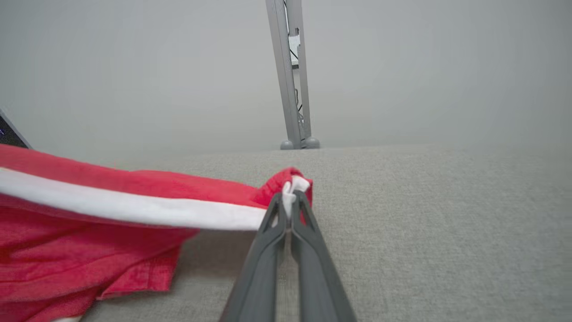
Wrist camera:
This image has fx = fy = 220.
pixel (166,70) depth (from camera):
556 mm
camera-to-pixel (415,173) distance:
243 mm
farther target (pixel (484,199), the upright metal post at pixel (291,75)):
the upright metal post at pixel (291,75)
pixel (361,86) distance from viewpoint:
515 mm
pixel (78,107) z-depth:
656 mm
pixel (321,35) depth from viewpoint:
469 mm
pixel (211,78) depth:
552 mm
